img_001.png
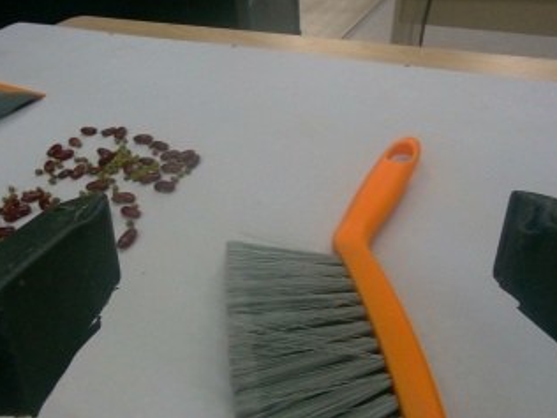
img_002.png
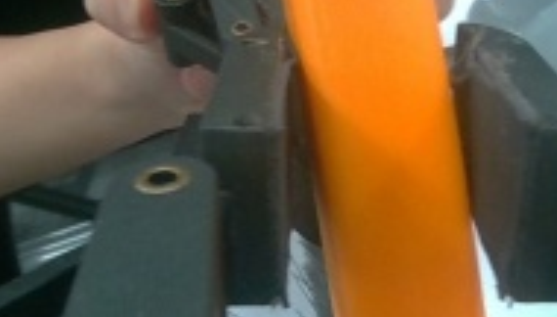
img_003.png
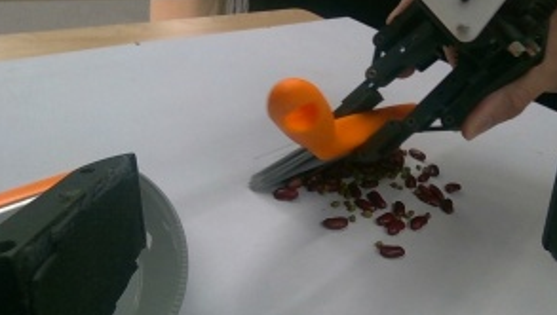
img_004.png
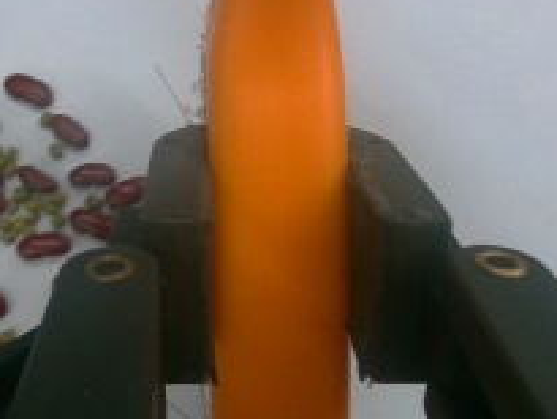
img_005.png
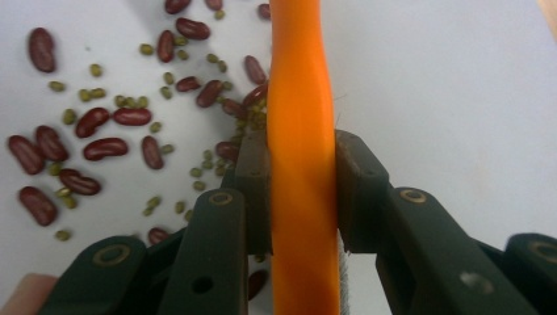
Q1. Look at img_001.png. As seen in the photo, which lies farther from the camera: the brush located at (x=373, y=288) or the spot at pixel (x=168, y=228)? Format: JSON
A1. {"result": "spot at pixel (x=168, y=228)"}

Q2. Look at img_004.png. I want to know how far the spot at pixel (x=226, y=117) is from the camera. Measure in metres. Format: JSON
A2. {"result_m": 0.077}

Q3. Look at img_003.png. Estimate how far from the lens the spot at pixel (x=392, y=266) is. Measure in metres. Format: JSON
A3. {"result_m": 0.249}

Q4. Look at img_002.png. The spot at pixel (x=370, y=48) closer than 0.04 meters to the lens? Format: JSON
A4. {"result": false}

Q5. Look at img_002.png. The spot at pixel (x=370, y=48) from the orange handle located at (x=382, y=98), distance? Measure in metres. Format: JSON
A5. {"result_m": 0.007}

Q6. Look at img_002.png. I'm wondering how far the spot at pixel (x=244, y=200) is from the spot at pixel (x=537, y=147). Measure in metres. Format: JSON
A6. {"result_m": 0.035}

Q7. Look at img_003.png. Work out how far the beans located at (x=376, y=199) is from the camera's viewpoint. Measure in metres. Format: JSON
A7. {"result_m": 0.295}

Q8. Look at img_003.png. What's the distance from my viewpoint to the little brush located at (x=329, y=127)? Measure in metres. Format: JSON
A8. {"result_m": 0.227}

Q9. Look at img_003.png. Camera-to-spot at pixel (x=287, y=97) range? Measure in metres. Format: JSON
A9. {"result_m": 0.200}

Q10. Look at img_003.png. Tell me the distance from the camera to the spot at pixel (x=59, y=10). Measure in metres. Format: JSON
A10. {"result_m": 1.460}

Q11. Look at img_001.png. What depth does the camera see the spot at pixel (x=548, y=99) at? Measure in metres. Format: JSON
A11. {"result_m": 0.317}

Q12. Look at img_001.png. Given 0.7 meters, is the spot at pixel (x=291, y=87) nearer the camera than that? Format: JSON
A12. {"result": true}

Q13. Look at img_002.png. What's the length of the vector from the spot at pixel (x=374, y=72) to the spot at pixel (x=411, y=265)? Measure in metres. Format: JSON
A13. {"result_m": 0.028}

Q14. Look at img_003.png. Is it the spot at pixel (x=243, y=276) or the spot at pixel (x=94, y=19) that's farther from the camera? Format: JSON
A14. {"result": "spot at pixel (x=94, y=19)"}

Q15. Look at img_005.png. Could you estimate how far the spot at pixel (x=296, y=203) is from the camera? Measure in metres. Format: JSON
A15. {"result_m": 0.080}

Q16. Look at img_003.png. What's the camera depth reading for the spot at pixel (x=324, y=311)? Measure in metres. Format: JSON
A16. {"result_m": 0.213}

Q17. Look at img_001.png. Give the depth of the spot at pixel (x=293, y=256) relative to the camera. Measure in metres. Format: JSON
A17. {"result_m": 0.202}

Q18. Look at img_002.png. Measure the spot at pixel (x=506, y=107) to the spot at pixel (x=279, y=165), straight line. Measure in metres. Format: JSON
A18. {"result_m": 0.030}

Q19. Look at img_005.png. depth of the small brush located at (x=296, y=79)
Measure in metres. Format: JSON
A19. {"result_m": 0.078}

